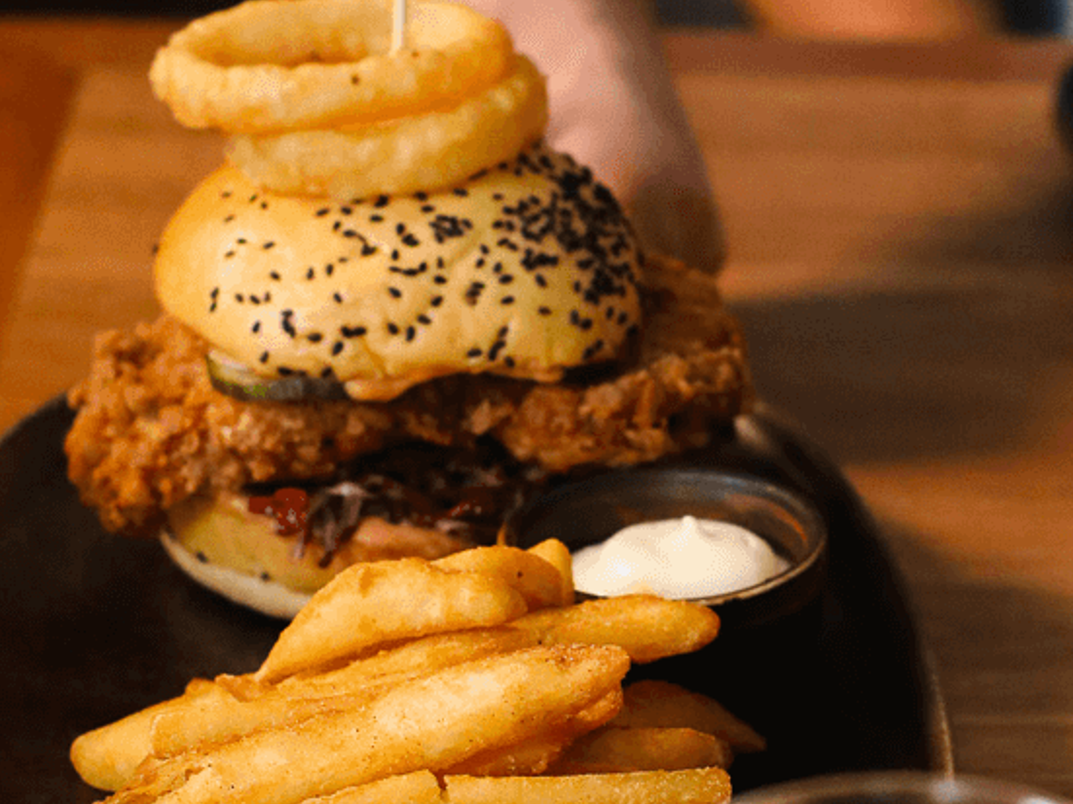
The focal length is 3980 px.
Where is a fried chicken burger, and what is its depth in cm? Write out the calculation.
Location: (380, 318)
Edge pixels: (67, 435), (635, 238)
Span in the image = √((635 − 67)² + (435 − 238)²) = 601 px
Actual span ≈ 13.5 cm
Distance from the camera = focal length × actual span ÷ span in the image = 3980 × 13.5 ÷ 601 = 89.4 cm
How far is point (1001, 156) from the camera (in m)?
1.137
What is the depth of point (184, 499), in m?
0.885
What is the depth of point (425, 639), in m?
0.731
